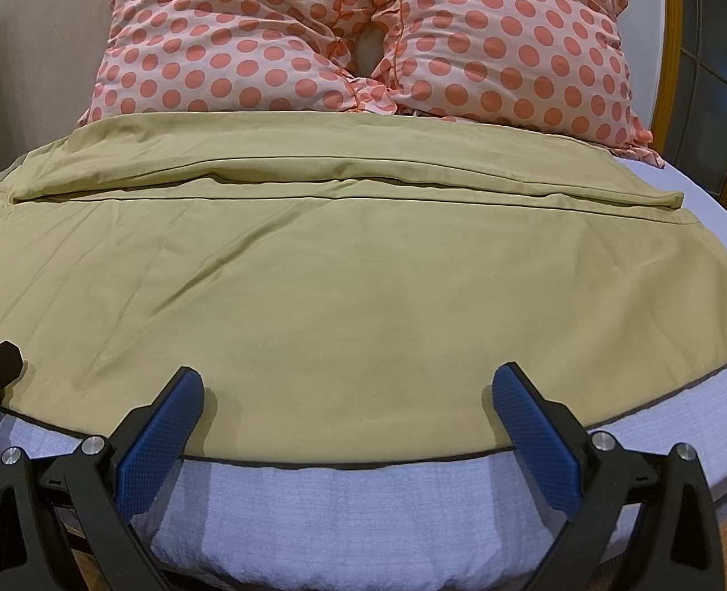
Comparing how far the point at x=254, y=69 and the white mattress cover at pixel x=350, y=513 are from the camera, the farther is the point at x=254, y=69.
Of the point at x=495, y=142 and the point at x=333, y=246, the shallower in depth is the point at x=333, y=246.
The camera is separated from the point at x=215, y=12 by 0.341m.
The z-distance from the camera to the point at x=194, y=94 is 0.356m.
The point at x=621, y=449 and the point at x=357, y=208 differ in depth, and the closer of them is the point at x=621, y=449.
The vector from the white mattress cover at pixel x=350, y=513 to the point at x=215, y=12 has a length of 0.571m.
